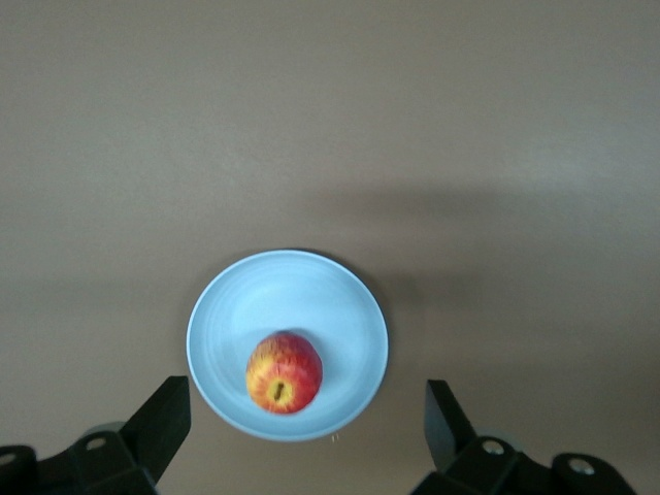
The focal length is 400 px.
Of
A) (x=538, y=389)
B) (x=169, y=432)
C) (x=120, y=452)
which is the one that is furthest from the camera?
(x=538, y=389)

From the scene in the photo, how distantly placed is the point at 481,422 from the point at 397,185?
0.277 m

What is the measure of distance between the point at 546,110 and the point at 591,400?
31.5 cm

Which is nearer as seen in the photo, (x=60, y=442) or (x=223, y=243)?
(x=223, y=243)

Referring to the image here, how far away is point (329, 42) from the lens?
1.235 feet

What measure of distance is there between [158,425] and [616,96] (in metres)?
0.470

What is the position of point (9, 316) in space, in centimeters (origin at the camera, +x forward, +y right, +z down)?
(41.6, -33.9, 6.7)

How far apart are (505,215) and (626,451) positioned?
30.7 cm

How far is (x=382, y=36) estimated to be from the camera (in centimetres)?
37.6

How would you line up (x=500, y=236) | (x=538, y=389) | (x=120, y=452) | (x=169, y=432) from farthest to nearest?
(x=538, y=389) > (x=500, y=236) > (x=169, y=432) > (x=120, y=452)

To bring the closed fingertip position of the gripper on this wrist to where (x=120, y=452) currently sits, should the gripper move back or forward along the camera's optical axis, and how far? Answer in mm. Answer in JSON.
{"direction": "back", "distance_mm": 64}

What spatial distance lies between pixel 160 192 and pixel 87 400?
244 millimetres

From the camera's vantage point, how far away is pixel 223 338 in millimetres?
411

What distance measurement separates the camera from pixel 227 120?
1.267 feet

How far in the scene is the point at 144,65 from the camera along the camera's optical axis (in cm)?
37.8

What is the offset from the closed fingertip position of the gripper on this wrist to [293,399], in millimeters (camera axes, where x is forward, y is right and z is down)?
(204, -27, 74)

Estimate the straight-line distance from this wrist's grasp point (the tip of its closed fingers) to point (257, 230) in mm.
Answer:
262

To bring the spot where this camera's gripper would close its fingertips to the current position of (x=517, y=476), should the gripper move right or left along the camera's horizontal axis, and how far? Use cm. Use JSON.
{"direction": "right", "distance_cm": 5.6}

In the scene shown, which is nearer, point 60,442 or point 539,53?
point 539,53

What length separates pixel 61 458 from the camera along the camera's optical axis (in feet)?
0.344

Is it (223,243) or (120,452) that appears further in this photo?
(223,243)

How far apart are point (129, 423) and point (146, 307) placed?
328 millimetres

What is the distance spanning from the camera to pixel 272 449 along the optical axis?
17.42 inches

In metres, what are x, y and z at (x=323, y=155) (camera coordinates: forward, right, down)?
(0.392, -0.010, -0.095)

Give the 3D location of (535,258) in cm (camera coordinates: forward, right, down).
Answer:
(41.0, 20.9, 0.7)

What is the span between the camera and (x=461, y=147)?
0.392 meters

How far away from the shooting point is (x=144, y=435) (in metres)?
0.116
